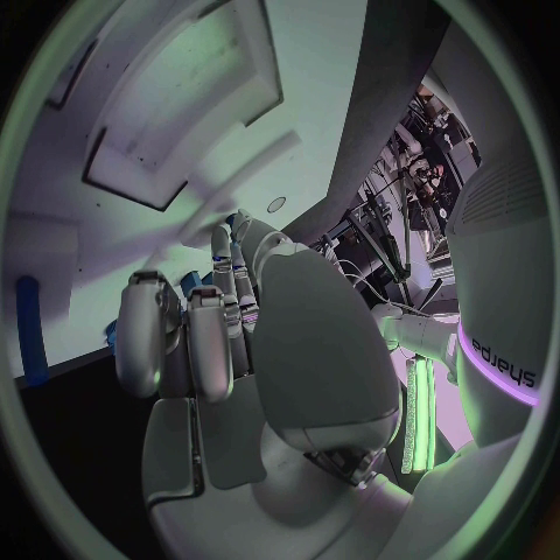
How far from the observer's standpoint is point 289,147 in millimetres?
100

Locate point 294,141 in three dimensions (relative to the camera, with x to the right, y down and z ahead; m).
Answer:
(0.014, -0.081, 0.098)

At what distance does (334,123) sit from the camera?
0.101m

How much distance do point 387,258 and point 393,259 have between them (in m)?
0.059

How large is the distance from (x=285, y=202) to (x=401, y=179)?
0.635 m

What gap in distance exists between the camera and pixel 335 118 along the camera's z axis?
9.7cm

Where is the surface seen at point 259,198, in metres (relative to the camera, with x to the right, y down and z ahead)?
(-0.015, -0.058, 0.133)

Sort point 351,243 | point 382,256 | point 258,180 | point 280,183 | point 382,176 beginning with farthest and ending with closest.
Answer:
1. point 382,176
2. point 351,243
3. point 382,256
4. point 280,183
5. point 258,180

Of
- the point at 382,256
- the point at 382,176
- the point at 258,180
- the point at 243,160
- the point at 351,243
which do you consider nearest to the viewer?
the point at 243,160

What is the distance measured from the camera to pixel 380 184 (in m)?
2.123

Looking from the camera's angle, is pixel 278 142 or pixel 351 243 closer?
pixel 278 142

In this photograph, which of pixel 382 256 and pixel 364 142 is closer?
pixel 364 142

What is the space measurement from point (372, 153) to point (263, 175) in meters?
0.213

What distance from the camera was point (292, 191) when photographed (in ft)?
0.534

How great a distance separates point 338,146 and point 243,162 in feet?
0.375

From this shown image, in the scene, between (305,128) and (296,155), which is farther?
(296,155)

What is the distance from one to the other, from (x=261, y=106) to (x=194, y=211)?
77 millimetres

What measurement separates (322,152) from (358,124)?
50 millimetres

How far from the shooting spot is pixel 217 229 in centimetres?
12.6

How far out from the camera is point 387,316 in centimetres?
42.3

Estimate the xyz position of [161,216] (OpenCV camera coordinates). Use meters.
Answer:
(-0.074, -0.033, 0.083)

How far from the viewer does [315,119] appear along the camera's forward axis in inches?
3.50

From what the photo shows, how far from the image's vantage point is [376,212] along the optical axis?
0.579m
